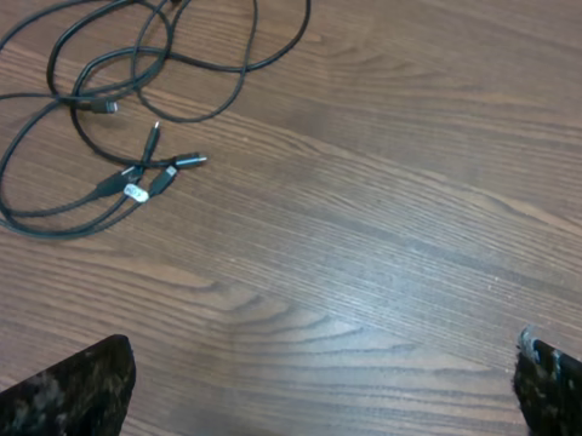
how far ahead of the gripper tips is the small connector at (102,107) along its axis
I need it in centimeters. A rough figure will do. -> Looks like 32cm.
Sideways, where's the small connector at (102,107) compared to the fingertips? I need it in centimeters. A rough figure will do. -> Should be 22cm to the left.
